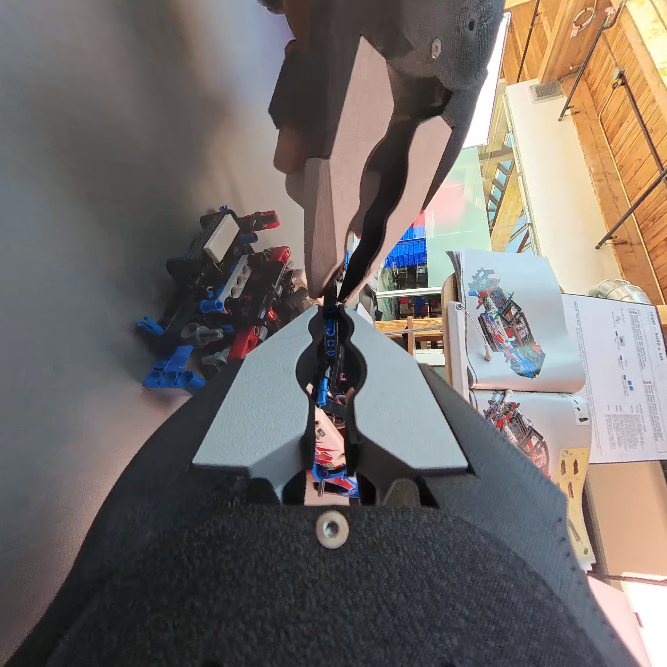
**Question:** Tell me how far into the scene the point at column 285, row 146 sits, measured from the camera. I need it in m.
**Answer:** 0.134 meters

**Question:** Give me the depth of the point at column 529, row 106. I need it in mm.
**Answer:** 4671 millimeters

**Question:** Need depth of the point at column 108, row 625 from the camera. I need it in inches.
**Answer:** 1.6 inches

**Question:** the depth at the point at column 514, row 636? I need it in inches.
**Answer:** 1.5 inches

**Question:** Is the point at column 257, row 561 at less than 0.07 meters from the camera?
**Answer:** Yes

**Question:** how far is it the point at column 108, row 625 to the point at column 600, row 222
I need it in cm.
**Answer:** 539.7 centimeters

